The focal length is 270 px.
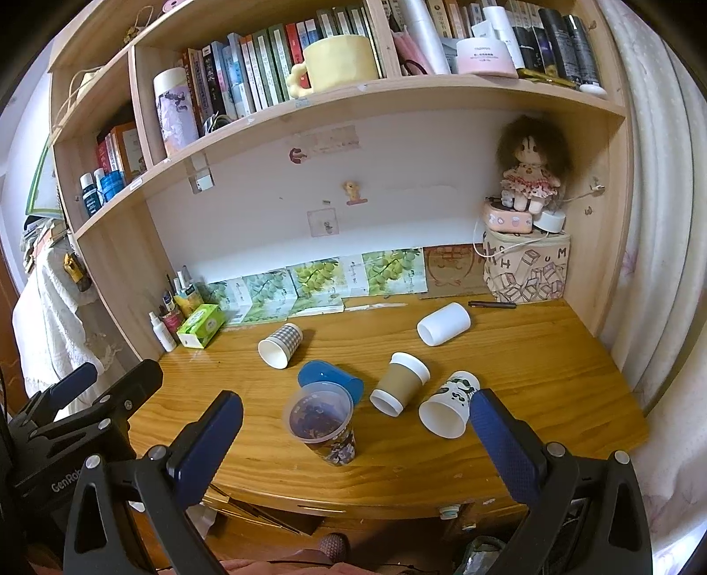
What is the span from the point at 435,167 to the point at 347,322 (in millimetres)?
414

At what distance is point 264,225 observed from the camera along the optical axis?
680 mm

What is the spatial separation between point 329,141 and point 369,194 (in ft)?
0.523

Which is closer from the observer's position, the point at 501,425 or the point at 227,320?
the point at 501,425

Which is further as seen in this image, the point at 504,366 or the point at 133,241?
the point at 133,241

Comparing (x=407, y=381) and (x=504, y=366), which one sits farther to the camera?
(x=504, y=366)

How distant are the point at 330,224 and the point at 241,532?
48.10 inches

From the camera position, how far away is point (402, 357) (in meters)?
0.404

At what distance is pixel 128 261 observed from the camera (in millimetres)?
584

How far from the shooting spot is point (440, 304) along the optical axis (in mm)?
617

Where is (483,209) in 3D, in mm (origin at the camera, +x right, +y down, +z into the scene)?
(295, -184, 563)

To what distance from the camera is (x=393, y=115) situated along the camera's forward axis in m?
0.517

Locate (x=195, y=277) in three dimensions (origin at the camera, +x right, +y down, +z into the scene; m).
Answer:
(-0.510, -0.043, 0.781)

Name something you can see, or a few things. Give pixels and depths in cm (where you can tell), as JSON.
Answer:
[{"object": "white cup", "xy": [443, 329], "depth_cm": 48.1}, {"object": "panda-print cup", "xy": [448, 409], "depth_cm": 31.6}, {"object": "checkered paper cup", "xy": [281, 345], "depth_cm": 51.2}, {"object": "clear patterned cup", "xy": [321, 420]}, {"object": "blue cup", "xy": [330, 376]}, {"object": "brown-sleeved cup", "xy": [399, 383], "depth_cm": 37.7}]

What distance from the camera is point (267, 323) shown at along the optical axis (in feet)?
2.291

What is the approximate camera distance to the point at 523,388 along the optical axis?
1.200 ft

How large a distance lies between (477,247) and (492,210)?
149 mm

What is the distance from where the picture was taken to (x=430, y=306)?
0.618 metres
